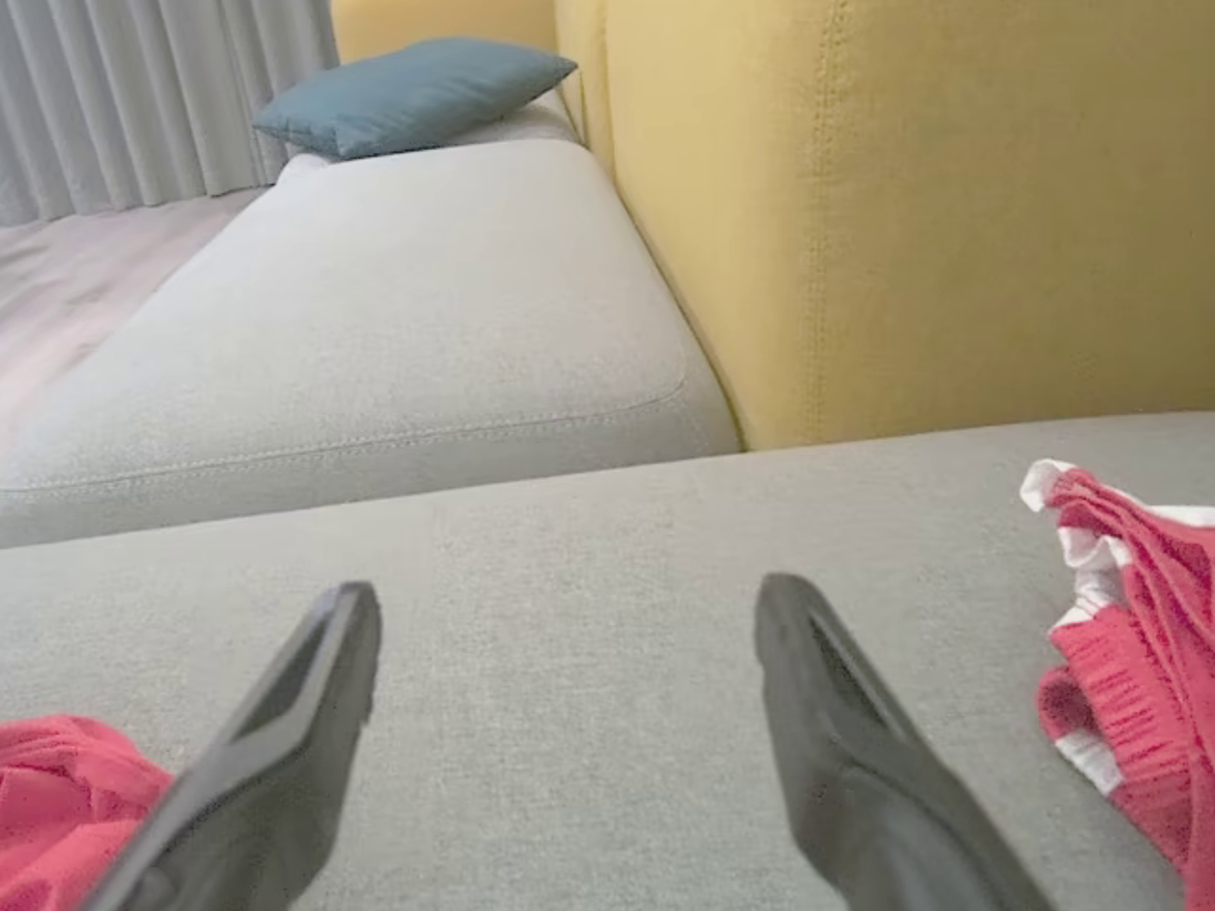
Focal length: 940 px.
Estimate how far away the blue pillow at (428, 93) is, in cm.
172.1
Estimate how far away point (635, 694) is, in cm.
30.8
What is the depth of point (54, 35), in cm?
331.3
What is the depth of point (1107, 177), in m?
0.50
